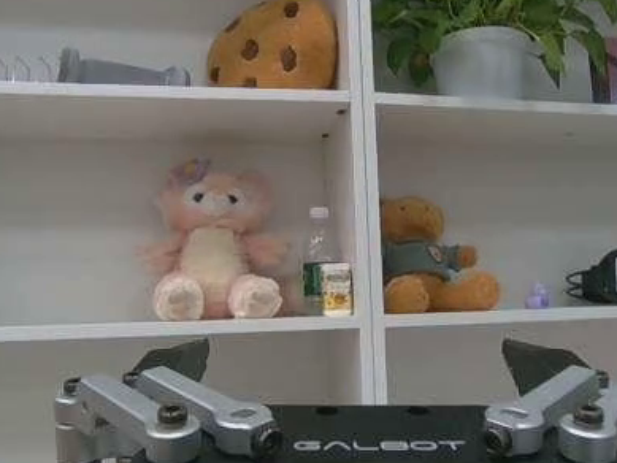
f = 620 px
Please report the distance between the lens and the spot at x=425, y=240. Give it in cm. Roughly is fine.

110 cm.

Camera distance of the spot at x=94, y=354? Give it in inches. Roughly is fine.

43 in.

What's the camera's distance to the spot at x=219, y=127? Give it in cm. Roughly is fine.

107 cm.

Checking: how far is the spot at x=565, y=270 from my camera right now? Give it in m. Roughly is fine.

1.25 m.

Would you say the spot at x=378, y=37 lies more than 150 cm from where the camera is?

No.

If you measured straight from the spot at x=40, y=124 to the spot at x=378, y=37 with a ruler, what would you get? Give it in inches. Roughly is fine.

25 in.

